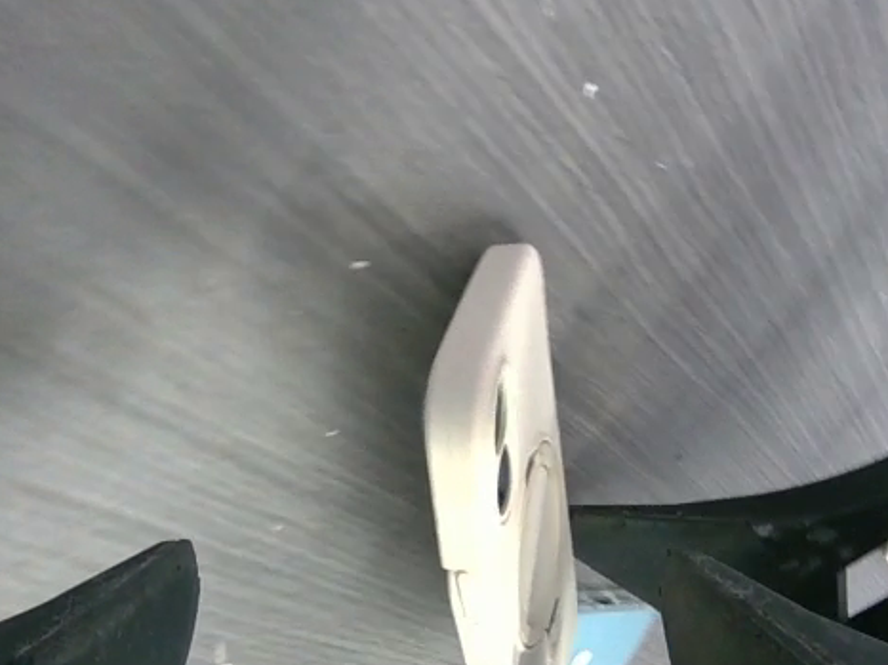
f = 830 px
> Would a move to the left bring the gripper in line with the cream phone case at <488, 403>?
No.
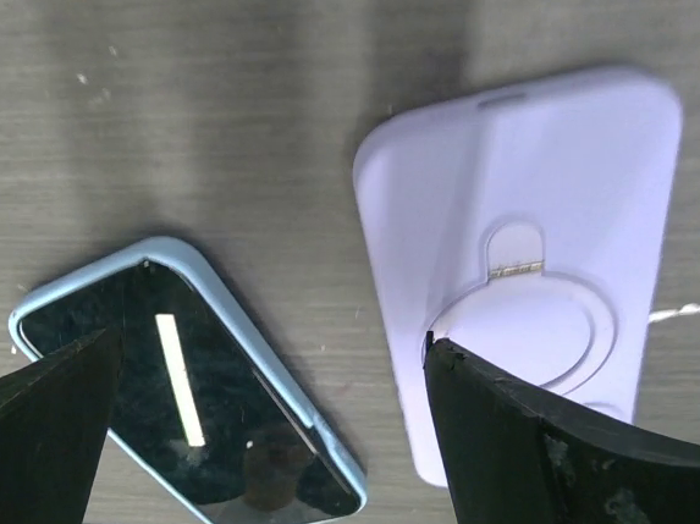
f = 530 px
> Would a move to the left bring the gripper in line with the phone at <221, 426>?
Yes.
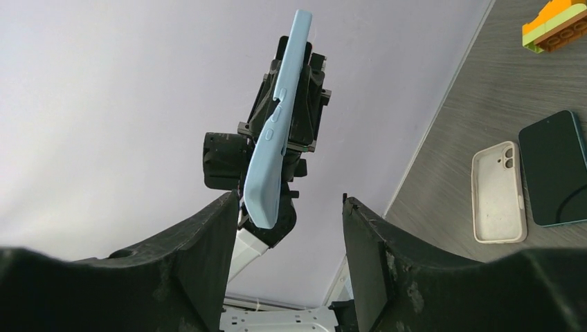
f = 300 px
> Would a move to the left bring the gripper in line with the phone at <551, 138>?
No.
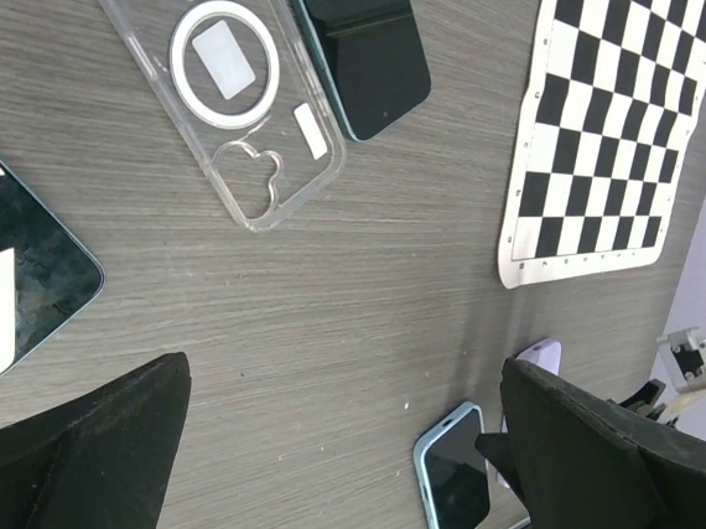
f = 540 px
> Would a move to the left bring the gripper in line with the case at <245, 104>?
Yes.
